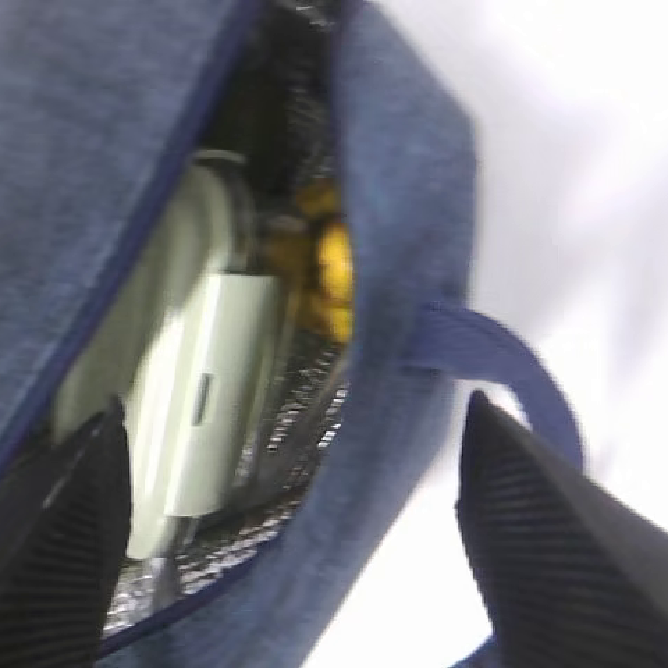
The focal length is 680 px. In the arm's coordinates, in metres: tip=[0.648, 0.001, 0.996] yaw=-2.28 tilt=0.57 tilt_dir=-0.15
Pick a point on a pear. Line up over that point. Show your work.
Pear: pixel (324, 266)
Spot straight below the gripper: (430, 383)
Gap right in the image ~ -0.032 m
Gap up in the image ~ 0.049 m
Image right, in the arm's axes = (cos(yaw), sin(yaw)) = (cos(-2.28), sin(-2.28)) = (-0.651, -0.759)
Image up, in the arm's axes = (-sin(yaw), cos(yaw)) = (0.759, -0.651)
Move = gap right * image right + gap up * image up = -0.032 * (-0.651, -0.759) + 0.049 * (0.759, -0.651) = (0.058, -0.008) m
New position = tip + move = (0.648, 0.001) + (0.058, -0.008) = (0.706, -0.007) m
Distance to move = sqrt(0.058**2 + (-0.008)**2) = 0.059 m
Already lined up (within 0.02 m)? 0.059 >= 0.02, so no
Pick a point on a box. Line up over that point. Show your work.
Box: pixel (201, 404)
Spot straight below the gripper: (430, 383)
Gap right in the image ~ -0.062 m
Gap up in the image ~ -0.001 m
Image right, in the arm's axes = (cos(yaw), sin(yaw)) = (cos(-2.28), sin(-2.28)) = (-0.651, -0.759)
Image up, in the arm's axes = (-sin(yaw), cos(yaw)) = (0.759, -0.651)
Move = gap right * image right + gap up * image up = -0.062 * (-0.651, -0.759) + (-0.001) * (0.759, -0.651) = (0.040, 0.048) m
New position = tip + move = (0.648, 0.001) + (0.040, 0.048) = (0.688, 0.049) m
Distance to move = sqrt(0.040**2 + 0.048**2) = 0.062 m
Already lined up (within 0.02 m)? 0.062 >= 0.02, so no
